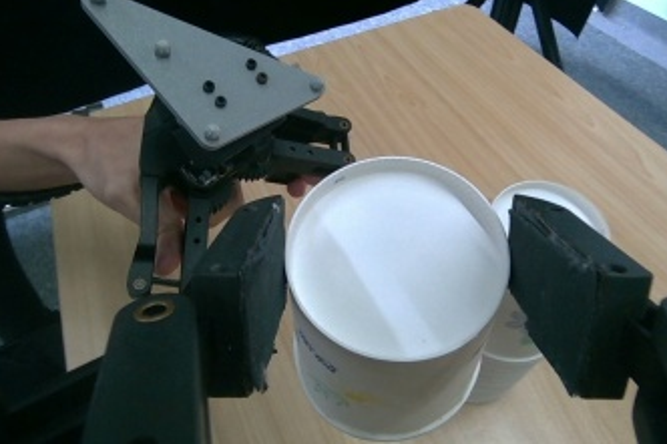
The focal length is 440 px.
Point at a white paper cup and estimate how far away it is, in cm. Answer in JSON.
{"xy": [398, 268], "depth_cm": 9.5}
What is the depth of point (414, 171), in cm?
12.0
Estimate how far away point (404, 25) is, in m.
0.621
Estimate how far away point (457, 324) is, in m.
0.088
